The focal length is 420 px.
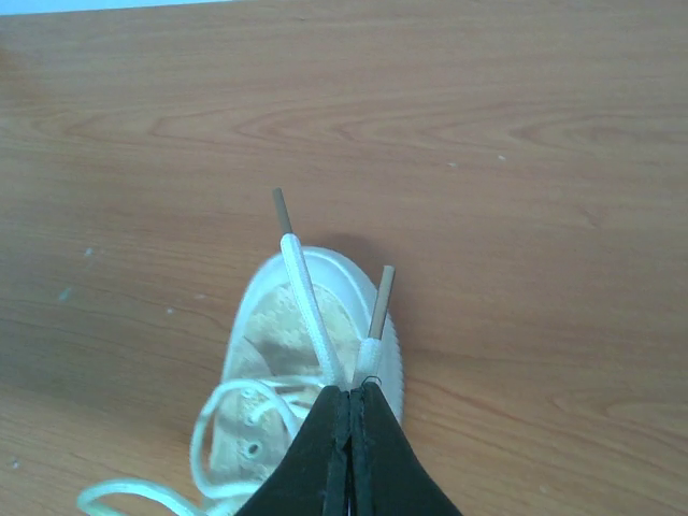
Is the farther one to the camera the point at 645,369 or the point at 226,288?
the point at 226,288

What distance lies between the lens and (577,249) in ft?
0.875

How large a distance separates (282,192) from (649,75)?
297 mm

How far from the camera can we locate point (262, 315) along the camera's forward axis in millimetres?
237

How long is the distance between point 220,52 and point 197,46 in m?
0.035

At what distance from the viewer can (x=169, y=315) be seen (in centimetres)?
30.6

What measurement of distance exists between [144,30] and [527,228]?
492mm

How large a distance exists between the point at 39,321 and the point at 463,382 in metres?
0.320

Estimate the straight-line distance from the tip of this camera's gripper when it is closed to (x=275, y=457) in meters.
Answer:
0.116

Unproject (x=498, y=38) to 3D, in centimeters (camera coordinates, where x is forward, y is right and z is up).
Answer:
(37.1, 13.7, 19.5)

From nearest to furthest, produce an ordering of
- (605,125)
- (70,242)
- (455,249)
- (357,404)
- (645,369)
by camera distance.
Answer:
(357,404)
(645,369)
(455,249)
(605,125)
(70,242)

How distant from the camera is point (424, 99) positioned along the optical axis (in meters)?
0.354

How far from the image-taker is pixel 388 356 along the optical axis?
23.1cm

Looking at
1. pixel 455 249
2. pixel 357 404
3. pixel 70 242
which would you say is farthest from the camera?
pixel 70 242

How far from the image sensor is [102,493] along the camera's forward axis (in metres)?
0.245

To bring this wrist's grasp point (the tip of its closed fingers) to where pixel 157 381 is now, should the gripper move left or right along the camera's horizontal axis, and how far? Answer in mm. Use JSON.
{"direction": "left", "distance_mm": 128}

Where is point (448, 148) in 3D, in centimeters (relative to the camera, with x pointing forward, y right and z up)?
(32.5, 8.1, 8.4)

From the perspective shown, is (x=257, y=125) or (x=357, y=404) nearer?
(x=357, y=404)

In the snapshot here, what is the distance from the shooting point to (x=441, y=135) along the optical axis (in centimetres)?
33.2

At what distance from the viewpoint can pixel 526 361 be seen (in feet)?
0.795

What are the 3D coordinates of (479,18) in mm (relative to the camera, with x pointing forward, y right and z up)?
(388, 126, 222)

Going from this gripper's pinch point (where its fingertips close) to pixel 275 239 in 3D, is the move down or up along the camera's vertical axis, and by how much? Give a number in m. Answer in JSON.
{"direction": "up", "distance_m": 0.047}

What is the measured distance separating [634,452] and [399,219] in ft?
0.624

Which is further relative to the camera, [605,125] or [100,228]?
[100,228]

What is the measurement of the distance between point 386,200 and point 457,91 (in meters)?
0.121

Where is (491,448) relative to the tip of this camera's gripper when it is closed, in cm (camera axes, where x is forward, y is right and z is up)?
(13.0, 7.8, -6.9)

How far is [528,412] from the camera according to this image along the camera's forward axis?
0.230 metres
